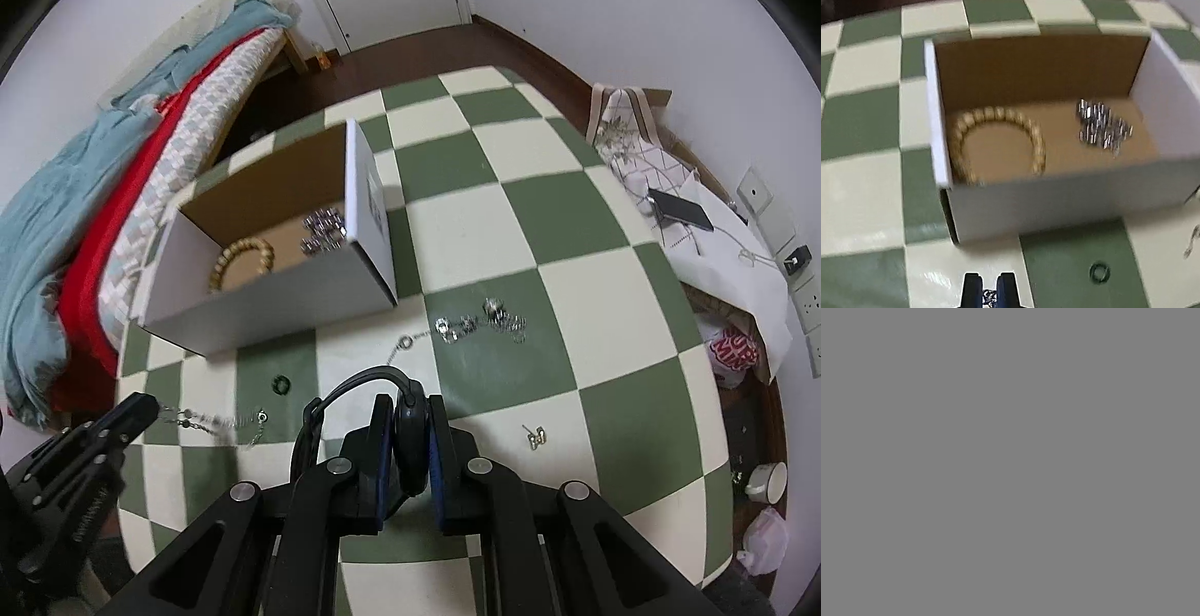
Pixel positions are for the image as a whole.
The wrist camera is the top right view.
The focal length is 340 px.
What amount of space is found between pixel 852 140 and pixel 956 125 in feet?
0.289

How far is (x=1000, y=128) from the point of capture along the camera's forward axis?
0.878ft

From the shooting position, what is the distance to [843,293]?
0.184 meters

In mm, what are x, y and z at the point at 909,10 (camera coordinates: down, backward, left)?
(-182, -380, 121)

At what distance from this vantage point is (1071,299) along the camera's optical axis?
0.193m

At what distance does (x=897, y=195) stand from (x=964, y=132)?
0.071m

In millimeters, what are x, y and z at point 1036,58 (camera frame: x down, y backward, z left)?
(-73, -253, -21)

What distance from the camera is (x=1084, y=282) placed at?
0.200 metres

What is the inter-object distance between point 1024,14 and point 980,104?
0.169m

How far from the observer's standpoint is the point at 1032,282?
199 mm

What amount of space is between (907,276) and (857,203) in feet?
0.223

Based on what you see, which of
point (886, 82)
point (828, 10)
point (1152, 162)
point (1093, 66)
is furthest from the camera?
point (828, 10)

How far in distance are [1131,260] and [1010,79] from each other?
0.532ft

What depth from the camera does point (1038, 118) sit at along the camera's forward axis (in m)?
0.278

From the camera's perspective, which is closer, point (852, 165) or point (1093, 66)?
point (852, 165)

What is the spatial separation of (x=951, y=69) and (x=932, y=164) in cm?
7.2

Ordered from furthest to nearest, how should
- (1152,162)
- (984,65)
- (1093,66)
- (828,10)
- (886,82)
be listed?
(828,10), (886,82), (1093,66), (984,65), (1152,162)

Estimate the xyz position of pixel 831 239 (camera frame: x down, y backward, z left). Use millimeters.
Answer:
(57, -206, 125)

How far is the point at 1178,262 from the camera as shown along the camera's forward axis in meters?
0.211

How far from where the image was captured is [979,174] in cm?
24.1

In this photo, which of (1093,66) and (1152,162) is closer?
(1152,162)

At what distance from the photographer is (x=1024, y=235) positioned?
217 mm

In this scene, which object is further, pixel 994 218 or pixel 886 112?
pixel 886 112
